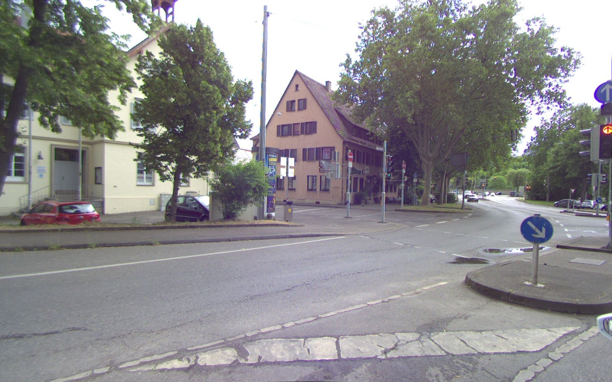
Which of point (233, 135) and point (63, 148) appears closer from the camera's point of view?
point (233, 135)

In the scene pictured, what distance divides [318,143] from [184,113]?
23.1 metres

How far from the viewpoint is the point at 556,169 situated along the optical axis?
61359mm

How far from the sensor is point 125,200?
21.3 metres

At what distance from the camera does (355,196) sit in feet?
114

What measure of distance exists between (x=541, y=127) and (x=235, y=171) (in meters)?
85.0

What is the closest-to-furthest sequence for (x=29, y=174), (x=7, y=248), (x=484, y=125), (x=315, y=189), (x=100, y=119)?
(x=7, y=248) → (x=100, y=119) → (x=29, y=174) → (x=484, y=125) → (x=315, y=189)

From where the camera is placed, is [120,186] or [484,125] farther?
[484,125]

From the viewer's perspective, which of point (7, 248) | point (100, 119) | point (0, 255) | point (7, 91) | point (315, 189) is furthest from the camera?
point (315, 189)

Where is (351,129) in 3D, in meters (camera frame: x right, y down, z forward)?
(5.75, -8.24, 41.90)

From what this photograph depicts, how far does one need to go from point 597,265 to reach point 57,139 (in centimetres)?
2669

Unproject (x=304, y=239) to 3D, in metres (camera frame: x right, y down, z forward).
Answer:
(-0.13, 1.33, 9.48)

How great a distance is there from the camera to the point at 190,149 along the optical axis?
1063cm

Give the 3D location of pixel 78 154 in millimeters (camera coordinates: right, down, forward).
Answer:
(-16100, -2619, 22034)

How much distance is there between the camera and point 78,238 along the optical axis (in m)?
7.65

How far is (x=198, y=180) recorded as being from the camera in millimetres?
25373

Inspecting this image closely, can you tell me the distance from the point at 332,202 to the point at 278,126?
1155cm

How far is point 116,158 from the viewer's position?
2081cm

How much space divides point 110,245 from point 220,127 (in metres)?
6.12

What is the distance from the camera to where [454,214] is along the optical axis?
21893 mm

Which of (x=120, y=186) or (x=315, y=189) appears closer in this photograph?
(x=120, y=186)

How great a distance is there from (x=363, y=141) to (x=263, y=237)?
29.3m

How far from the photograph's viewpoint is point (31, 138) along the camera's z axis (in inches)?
765
